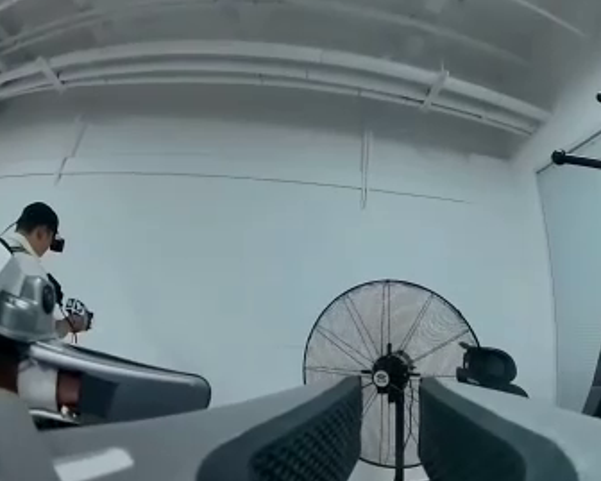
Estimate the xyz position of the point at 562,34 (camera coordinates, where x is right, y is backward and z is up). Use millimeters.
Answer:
(1778, -1087, 1625)

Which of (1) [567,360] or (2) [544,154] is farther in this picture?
(2) [544,154]

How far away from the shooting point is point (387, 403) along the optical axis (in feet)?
3.274

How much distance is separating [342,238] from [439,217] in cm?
72.3

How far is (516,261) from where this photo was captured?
156.1 cm

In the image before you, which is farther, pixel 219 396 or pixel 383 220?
pixel 383 220

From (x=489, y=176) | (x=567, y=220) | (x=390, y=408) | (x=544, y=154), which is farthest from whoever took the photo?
(x=489, y=176)

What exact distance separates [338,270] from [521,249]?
142.9cm

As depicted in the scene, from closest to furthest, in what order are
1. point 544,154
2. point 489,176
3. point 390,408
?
1. point 390,408
2. point 544,154
3. point 489,176

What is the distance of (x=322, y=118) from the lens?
1956 millimetres

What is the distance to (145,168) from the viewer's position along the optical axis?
6.072 feet

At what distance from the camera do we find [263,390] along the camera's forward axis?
1.472m

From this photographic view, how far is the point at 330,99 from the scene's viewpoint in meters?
2.003

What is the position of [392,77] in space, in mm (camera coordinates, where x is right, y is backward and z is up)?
(518, -1485, 1037)

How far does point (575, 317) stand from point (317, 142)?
2.143 meters

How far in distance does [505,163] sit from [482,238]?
0.829 m

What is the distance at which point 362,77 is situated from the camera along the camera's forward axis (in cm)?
151.4

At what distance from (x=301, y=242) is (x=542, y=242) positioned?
1.716m

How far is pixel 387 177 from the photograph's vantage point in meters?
1.829

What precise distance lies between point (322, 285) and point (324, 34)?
1794 millimetres

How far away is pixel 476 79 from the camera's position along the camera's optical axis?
5.723 ft

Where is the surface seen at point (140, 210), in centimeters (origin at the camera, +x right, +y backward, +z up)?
(-105.9, -178.1, 19.7)
